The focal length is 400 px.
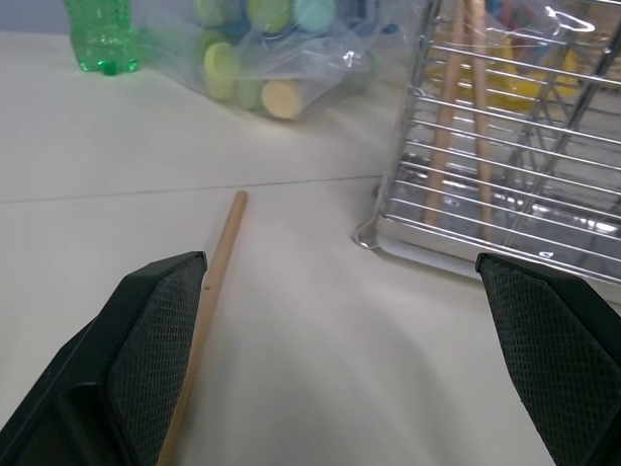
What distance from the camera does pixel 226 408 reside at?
139mm

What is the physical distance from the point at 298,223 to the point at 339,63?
154mm

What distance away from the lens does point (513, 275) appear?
88 millimetres

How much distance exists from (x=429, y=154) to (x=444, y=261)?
0.194 ft

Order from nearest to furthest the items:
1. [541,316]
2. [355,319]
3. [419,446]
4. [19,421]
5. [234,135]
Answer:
[19,421]
[541,316]
[419,446]
[355,319]
[234,135]

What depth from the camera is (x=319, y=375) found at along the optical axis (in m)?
0.156

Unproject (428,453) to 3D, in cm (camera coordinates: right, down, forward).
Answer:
(4.0, 7.5, 13.6)

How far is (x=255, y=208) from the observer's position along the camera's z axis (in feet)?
0.801

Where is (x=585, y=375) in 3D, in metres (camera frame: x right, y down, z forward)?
(0.044, 0.023, 0.064)

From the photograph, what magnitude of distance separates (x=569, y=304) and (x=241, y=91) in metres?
0.331

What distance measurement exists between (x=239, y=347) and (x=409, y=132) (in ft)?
0.407

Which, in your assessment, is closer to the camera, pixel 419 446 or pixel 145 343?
pixel 145 343

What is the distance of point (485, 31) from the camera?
188mm

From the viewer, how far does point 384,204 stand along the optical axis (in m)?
0.214

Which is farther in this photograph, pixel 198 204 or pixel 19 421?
pixel 198 204

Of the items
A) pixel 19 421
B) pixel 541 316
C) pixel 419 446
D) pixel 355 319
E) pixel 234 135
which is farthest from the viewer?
pixel 234 135

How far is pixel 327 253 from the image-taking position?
8.60 inches

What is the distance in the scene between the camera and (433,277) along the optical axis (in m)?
0.216

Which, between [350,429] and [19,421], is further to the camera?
[350,429]

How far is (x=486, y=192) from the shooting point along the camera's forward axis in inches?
7.61

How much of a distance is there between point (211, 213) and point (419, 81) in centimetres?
13.2

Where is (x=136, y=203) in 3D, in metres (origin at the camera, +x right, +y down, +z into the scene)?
(-0.101, -0.017, 0.231)

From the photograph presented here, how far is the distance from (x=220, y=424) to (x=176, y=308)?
2.84 inches
